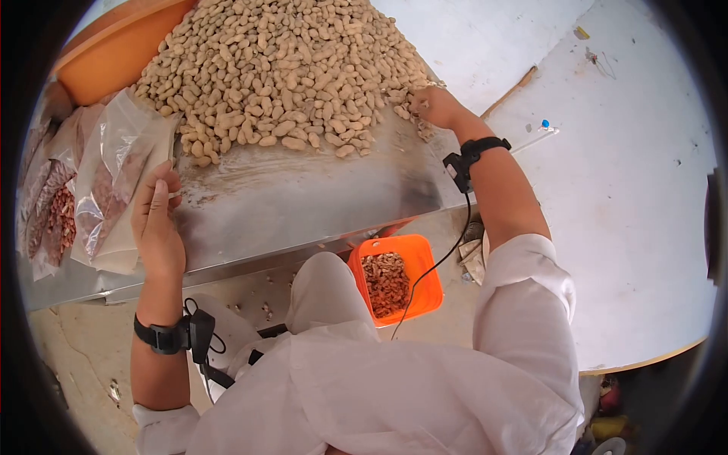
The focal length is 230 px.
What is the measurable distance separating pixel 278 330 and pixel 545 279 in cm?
56.5

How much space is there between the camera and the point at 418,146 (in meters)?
0.414

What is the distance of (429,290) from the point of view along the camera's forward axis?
2.927ft

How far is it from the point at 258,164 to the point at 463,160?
0.302 metres

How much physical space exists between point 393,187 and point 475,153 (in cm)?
14.2

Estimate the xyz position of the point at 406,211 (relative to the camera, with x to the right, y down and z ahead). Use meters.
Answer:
(0.059, -0.024, 0.361)

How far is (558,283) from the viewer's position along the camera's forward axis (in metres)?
0.166

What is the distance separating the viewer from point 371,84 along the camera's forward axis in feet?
1.302

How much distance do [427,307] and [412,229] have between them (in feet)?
2.314

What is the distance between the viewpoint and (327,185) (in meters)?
0.320

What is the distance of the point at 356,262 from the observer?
789 mm

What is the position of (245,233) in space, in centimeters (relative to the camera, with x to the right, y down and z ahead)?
(-15.1, 0.9, 25.6)

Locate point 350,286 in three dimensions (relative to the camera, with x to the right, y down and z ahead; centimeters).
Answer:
(-4.4, 14.5, 55.8)

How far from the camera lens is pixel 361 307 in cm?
53.9

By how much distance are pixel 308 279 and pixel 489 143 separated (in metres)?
0.477

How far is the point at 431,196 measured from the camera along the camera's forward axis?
422mm

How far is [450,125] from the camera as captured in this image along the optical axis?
341mm
